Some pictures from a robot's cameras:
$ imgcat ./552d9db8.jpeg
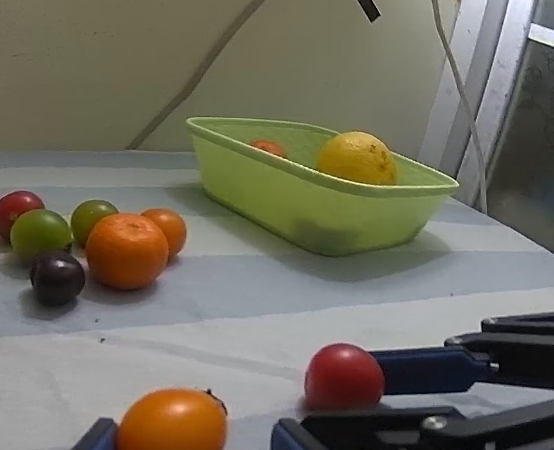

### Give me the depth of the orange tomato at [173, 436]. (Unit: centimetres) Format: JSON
{"value_cm": 14}

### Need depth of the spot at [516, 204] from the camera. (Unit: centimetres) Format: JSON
{"value_cm": 72}

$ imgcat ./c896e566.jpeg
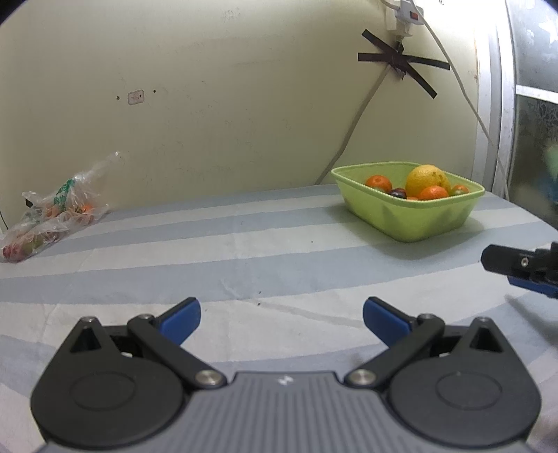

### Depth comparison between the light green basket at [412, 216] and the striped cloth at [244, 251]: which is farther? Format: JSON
{"value": "striped cloth"}

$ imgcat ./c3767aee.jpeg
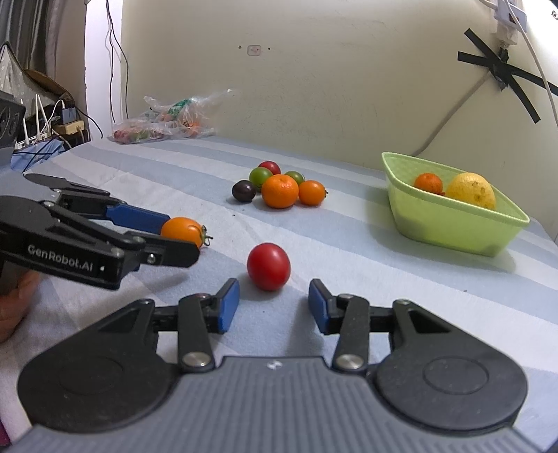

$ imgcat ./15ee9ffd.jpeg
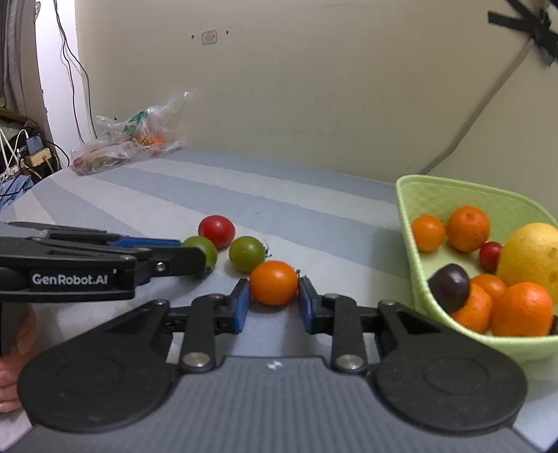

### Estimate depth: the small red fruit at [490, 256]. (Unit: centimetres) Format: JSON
{"value_cm": 15}

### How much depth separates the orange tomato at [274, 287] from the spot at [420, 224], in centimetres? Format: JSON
{"value_cm": 4}

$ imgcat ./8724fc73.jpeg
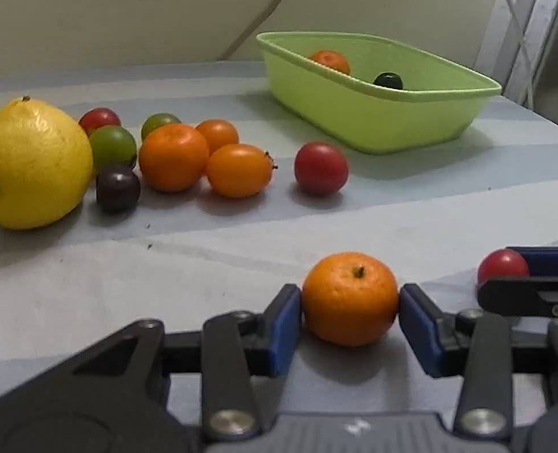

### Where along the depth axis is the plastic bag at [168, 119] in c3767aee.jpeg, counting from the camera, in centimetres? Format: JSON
{"value_cm": 59}

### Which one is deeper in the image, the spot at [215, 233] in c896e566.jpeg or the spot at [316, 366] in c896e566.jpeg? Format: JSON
{"value": "spot at [215, 233] in c896e566.jpeg"}

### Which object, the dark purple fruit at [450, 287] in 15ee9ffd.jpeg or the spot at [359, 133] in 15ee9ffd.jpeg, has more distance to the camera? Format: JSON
{"value": "spot at [359, 133] in 15ee9ffd.jpeg"}

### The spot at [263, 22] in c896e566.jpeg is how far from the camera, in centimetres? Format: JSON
{"value_cm": 34}

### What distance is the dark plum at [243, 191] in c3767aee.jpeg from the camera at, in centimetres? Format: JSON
{"value_cm": 28}

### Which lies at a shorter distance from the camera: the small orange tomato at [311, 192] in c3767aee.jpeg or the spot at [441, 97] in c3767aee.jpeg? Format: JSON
{"value": "small orange tomato at [311, 192] in c3767aee.jpeg"}

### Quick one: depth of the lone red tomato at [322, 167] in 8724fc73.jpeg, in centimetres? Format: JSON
{"value_cm": 23}

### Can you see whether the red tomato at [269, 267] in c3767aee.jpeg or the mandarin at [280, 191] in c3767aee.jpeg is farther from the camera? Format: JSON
{"value": "mandarin"}

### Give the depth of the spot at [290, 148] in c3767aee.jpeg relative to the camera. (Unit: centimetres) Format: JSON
{"value_cm": 55}

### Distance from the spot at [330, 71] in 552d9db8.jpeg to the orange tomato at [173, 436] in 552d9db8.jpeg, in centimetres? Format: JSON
{"value_cm": 56}

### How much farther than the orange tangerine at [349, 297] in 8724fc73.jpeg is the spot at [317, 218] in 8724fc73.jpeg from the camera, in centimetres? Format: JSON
{"value_cm": 9}

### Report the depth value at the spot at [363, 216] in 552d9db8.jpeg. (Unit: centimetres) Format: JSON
{"value_cm": 33}

